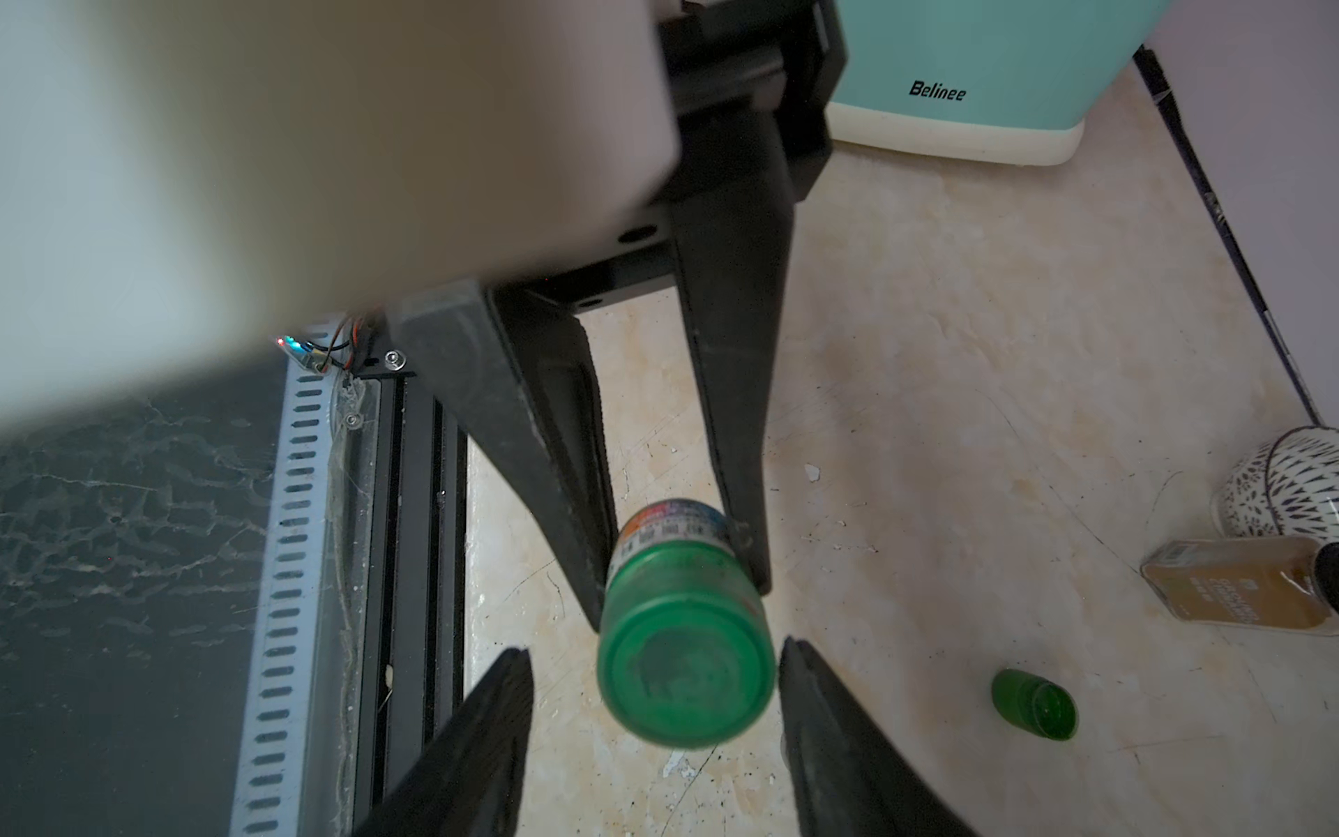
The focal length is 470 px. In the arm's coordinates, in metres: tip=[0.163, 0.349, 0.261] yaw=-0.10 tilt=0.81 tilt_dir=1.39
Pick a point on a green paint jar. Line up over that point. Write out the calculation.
Green paint jar: at (685, 664)
Spot straight below the gripper: (655, 670)
Error right in the image ~ 0.006 m
Error up in the image ~ 0.003 m
Image right, in the arm's axes = (cos(yaw), sin(yaw)) = (cos(-0.10), sin(-0.10)) = (0.995, -0.100)
Image up, in the arm's axes = (-sin(yaw), cos(yaw)) = (0.100, 0.995)
Move = error right * image right + error up * image up = 0.006 * (0.995, -0.100) + 0.003 * (0.100, 0.995) = (0.006, 0.002) m
New position = tip + move = (0.163, 0.349) + (0.006, 0.002) = (0.169, 0.351) m
Length of the move = sqrt(0.006**2 + 0.002**2) = 0.006 m
Already lined up (within 0.02 m)? 0.006 < 0.02, so yes
